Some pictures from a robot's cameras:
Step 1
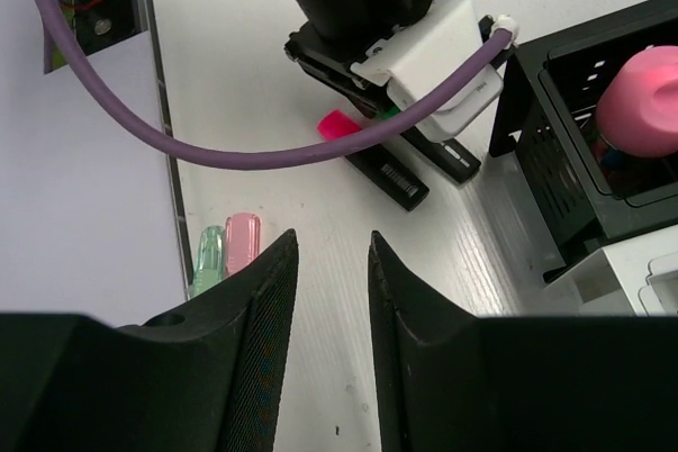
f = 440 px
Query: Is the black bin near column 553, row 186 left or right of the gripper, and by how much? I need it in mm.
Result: 124 right
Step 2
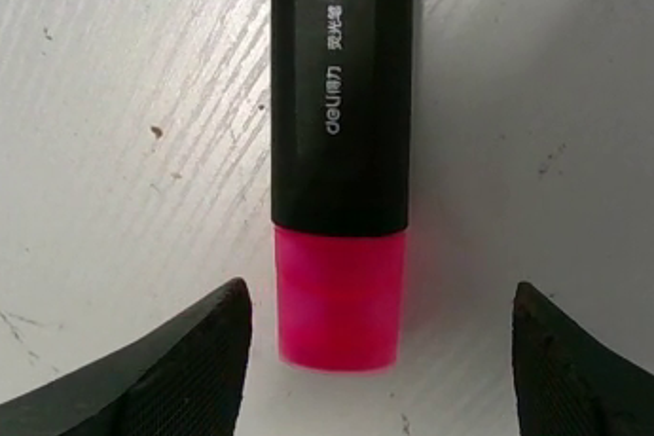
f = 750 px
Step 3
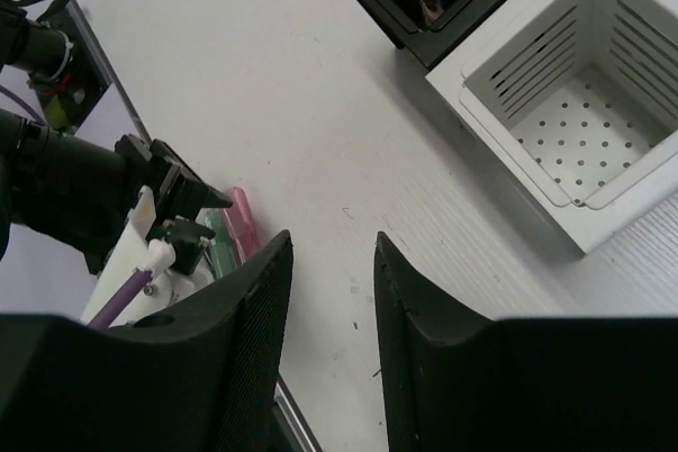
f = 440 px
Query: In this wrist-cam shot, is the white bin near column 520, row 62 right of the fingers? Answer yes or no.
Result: yes
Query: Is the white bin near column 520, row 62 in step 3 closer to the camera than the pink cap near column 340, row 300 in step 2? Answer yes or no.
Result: no
